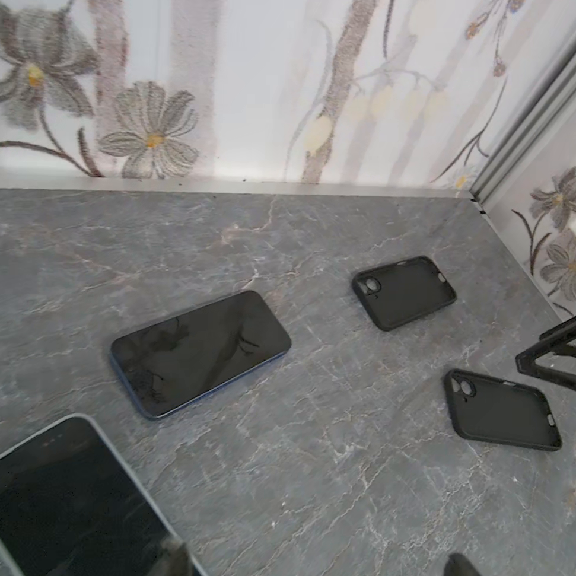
Picture a shutter sliding up over the image from the bottom. Which gets covered first: the pale-rimmed phone seen at 78,525 or the blue-rimmed phone seen at 200,353? Answer: The pale-rimmed phone.
If the gripper were directly over the blue-rimmed phone seen at 200,353 but should be over the pale-rimmed phone seen at 78,525, which way should it shift to correct the error, left or right? Answer: Left.
If someone behind the camera can't find the blue-rimmed phone seen at 200,353, should I say check to the left or right of the pale-rimmed phone seen at 78,525? Answer: Right.
